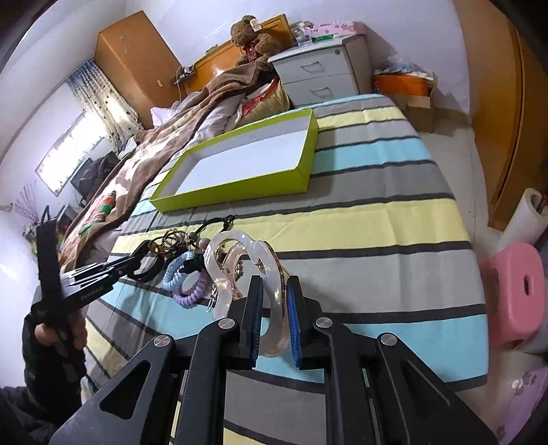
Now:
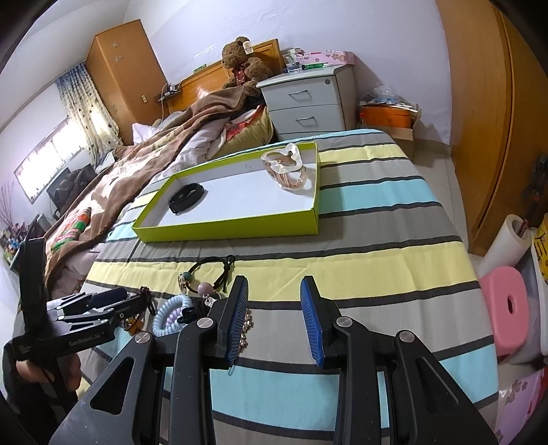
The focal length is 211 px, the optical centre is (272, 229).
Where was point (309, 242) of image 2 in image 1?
[298, 200]
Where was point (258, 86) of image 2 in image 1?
[269, 61]
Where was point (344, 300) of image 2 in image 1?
[323, 251]
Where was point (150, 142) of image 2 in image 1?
[170, 124]
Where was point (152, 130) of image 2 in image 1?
[171, 112]
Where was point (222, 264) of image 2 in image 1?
[222, 223]
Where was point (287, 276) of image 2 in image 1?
[275, 229]
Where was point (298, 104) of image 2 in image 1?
[311, 76]
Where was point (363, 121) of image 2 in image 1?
[378, 89]
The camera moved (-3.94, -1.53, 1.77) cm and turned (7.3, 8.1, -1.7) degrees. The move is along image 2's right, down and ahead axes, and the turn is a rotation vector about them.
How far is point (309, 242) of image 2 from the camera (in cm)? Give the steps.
In image 1: (298, 200)
Lens distortion: small
Without the rotation = (298, 200) rotated by (-7.3, -8.1, 1.7) degrees = (268, 228)
Disparity in x = 268 - 309 = -41 px
Pixels from centre = 268 - 272 = -4 px
Depth = (focal length * move right - pixels from centre * move ahead) / disparity = (211 * (-3.94) - (-4) * 1.77) / (-41) = (-831.34 - (-7.08)) / (-41) = -824.26 / (-41) = 20.1 cm
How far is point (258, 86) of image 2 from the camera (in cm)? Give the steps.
In image 1: (269, 61)
Lens distortion: too large to triangulate
Depth by eye: about 86.4 cm
